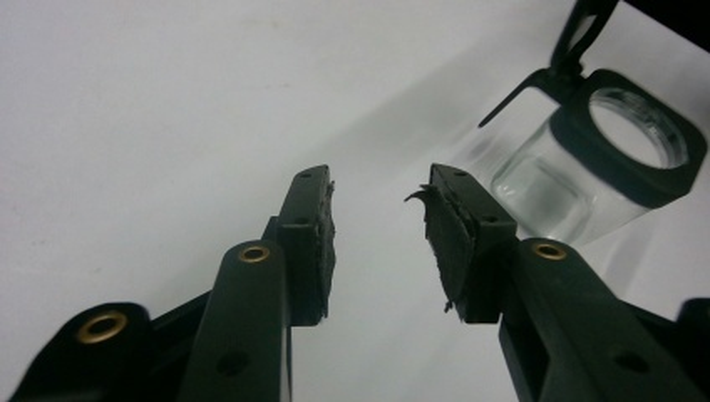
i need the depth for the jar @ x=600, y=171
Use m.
About 0.186 metres

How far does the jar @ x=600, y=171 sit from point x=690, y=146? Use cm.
About 5.7 centimetres

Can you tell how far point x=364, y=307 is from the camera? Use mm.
About 198 millimetres

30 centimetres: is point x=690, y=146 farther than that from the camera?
No

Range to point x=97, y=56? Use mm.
About 242 millimetres

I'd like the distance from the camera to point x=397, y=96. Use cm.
About 28.9 centimetres

